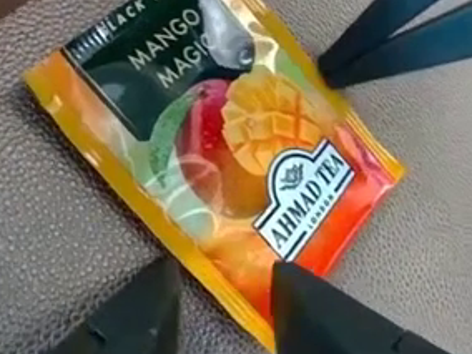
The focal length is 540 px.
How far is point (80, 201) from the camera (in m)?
0.11
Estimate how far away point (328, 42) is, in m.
0.14
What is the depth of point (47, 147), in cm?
10.5
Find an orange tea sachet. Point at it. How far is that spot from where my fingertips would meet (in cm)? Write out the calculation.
Where the fingertips would meet: at (234, 289), depth ≈ 11.0 cm
Orange tea sachet: at (183, 92), depth ≈ 12.0 cm
Forward = object depth - fingertip depth = 12.0 - 11.0 = 1.0 cm
Right of the fingertips ≈ -1.0 cm
Down from the fingertips ≈ -4.2 cm
Distance = √(forward² + right² + down²) = √(1.0² + (-1.0)² + (-4.2)²) = 4.4 cm
